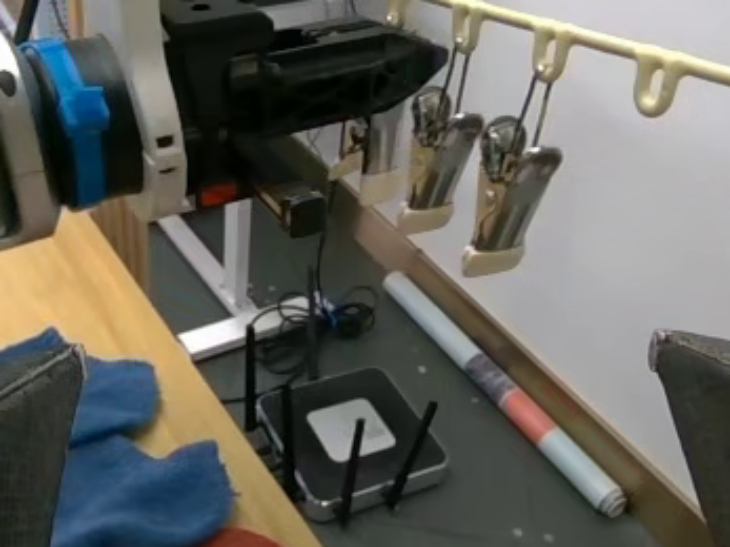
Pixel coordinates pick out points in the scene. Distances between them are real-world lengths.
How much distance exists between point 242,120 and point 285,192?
0.087 feet

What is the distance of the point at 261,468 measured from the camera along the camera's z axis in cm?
40.4

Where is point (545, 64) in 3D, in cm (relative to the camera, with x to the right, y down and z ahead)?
(5.7, -6.6, 26.4)

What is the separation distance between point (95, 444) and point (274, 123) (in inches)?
8.91

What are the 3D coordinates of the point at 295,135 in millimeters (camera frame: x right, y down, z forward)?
(-23, -46, 273)

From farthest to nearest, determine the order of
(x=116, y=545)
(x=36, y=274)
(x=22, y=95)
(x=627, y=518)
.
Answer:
(x=627, y=518) > (x=36, y=274) > (x=116, y=545) > (x=22, y=95)

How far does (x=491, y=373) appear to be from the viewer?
1.323 metres

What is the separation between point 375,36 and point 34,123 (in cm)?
10.9

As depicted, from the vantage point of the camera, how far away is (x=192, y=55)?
0.751ft

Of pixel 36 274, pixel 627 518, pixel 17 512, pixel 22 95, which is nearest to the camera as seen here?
pixel 17 512

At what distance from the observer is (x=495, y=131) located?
24.1cm

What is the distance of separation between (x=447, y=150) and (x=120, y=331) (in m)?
0.280

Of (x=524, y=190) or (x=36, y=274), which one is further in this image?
(x=36, y=274)

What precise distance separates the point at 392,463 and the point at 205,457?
792mm

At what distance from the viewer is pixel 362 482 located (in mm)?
1114

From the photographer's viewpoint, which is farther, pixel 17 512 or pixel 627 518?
pixel 627 518

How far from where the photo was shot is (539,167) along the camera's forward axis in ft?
0.808

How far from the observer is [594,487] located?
1164 millimetres

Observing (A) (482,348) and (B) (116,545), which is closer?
(B) (116,545)

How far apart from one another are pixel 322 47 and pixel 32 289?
33.3 cm

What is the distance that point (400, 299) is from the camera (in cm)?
149.3

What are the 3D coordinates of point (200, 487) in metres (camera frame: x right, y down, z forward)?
(-0.076, 0.099, 0.377)

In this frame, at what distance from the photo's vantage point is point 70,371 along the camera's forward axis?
0.097 meters
